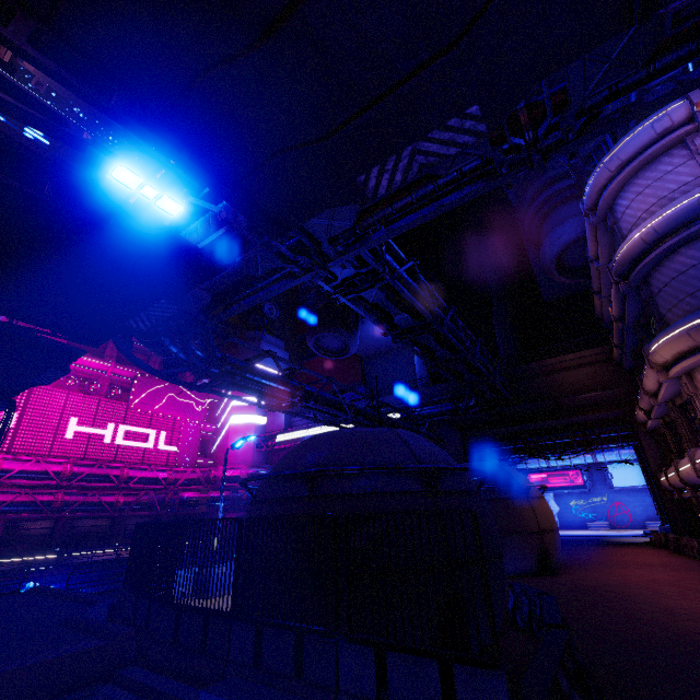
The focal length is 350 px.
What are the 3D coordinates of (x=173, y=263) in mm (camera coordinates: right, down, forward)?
(-2374, -1168, 4703)

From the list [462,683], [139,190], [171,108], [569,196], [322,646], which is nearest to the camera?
[171,108]

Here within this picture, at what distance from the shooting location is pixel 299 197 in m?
3.98

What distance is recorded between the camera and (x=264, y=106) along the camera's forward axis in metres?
3.12

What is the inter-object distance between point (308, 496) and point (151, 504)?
119 ft

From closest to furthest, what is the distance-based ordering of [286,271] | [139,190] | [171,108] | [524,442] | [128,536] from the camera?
[171,108]
[139,190]
[286,271]
[524,442]
[128,536]

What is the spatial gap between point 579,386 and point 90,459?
46.6m

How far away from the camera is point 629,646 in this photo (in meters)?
7.52

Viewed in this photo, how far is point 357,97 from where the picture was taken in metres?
3.07

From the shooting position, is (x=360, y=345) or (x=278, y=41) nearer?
(x=278, y=41)

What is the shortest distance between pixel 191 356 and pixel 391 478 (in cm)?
912

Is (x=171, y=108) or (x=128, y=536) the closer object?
(x=171, y=108)

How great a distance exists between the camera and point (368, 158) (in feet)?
11.7

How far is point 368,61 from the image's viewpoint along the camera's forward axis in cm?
283

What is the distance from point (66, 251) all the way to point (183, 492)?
3726 centimetres

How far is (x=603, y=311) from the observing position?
28.6m

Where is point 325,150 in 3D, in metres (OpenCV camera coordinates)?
(-0.25, -1.99, 3.49)

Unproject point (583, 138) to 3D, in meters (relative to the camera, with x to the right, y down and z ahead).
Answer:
(3.94, -3.57, 5.90)

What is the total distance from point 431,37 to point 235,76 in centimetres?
159

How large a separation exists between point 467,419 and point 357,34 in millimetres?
32058

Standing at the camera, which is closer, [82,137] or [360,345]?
[82,137]

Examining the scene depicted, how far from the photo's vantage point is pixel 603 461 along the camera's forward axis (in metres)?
41.3

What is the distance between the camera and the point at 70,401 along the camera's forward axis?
115 feet
